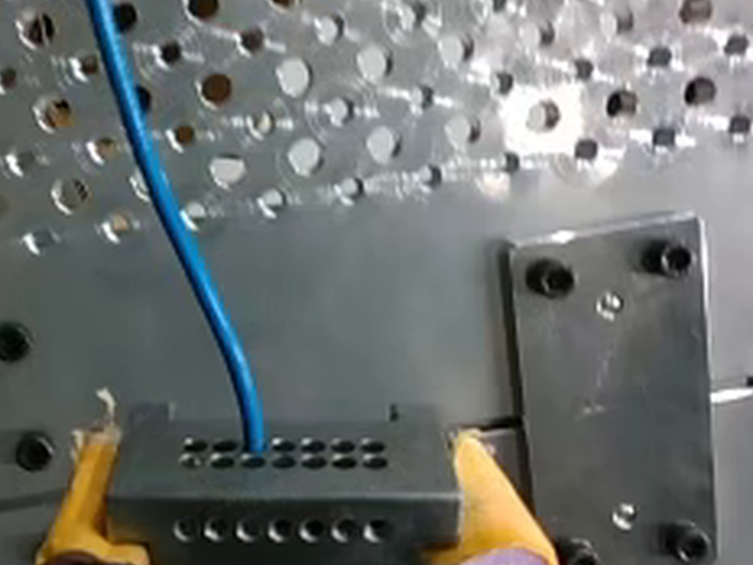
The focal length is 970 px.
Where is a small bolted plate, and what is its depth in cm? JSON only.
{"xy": [615, 323], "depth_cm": 25.5}
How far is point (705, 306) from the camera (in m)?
0.26
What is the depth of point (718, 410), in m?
0.27
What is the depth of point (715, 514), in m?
0.27
